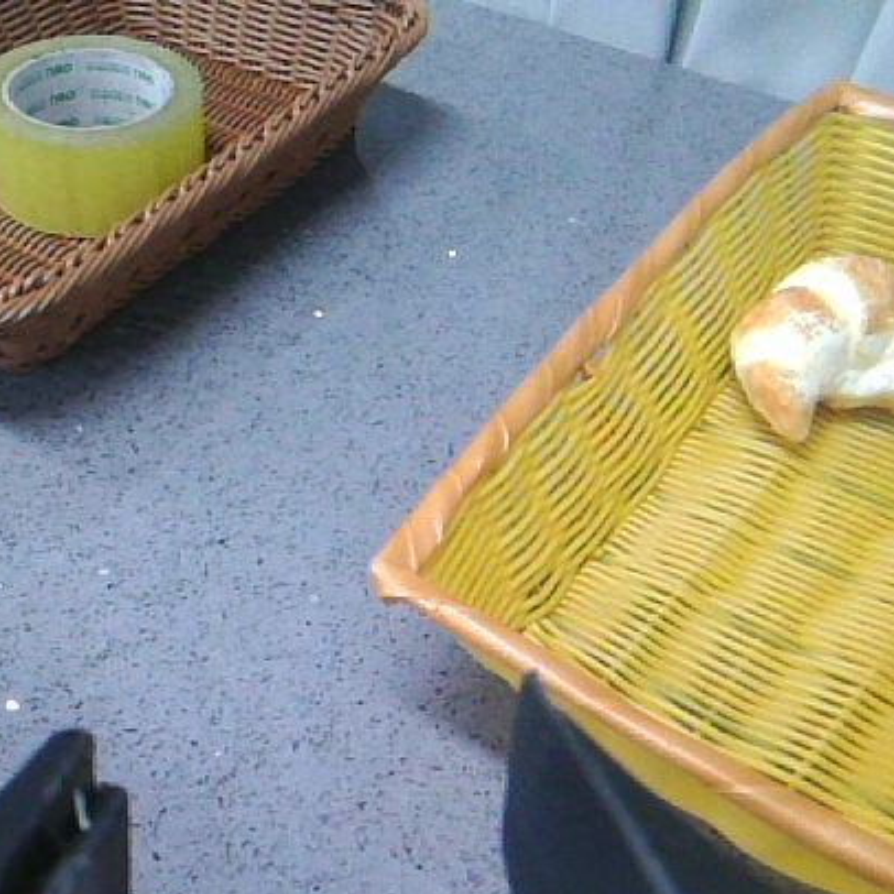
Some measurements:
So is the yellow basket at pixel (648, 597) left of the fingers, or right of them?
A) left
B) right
B

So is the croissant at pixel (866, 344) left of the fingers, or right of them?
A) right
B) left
A

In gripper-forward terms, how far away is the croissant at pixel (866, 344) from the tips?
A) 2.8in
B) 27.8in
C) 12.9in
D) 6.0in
C

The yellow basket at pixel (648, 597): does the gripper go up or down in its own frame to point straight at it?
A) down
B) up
A

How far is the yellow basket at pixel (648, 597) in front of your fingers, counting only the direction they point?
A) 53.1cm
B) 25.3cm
B

